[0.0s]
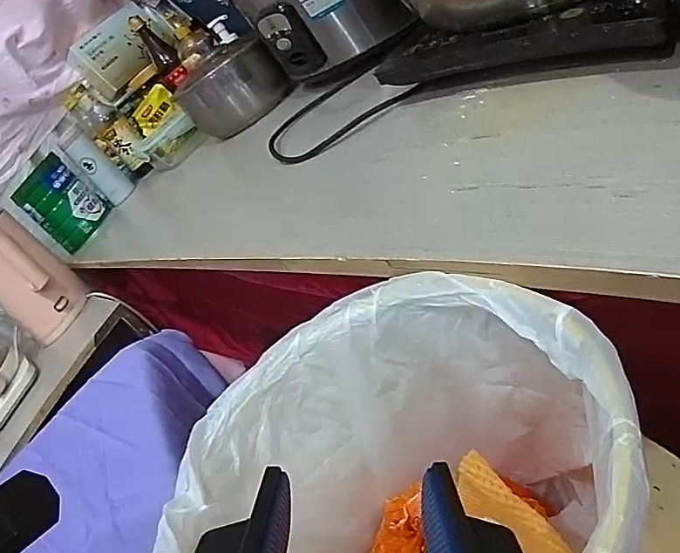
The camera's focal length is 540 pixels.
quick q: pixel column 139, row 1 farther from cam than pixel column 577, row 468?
yes
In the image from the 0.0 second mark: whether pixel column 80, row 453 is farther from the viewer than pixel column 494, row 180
yes
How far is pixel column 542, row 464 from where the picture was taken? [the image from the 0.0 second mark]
approx. 35.7 centimeters
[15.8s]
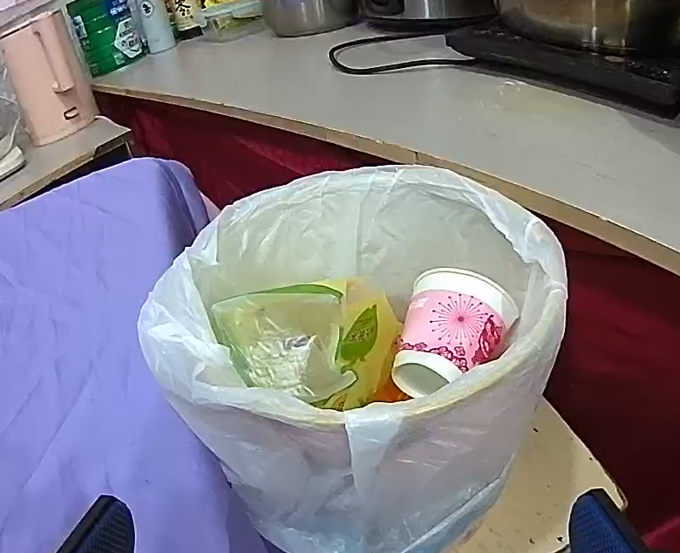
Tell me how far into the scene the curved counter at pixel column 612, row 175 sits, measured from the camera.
approx. 36.8 centimeters
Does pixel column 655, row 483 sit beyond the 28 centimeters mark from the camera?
yes
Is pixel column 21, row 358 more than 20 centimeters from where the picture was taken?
yes
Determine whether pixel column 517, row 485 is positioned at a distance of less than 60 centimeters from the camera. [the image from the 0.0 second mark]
yes
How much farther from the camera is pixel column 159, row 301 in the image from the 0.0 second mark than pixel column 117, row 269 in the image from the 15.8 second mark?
54.1 centimeters
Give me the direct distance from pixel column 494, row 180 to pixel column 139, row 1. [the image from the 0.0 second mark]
approx. 118.4 centimeters
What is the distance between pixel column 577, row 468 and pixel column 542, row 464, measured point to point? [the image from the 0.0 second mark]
approx. 3.4 centimeters
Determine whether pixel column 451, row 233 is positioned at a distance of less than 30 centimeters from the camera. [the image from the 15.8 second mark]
no
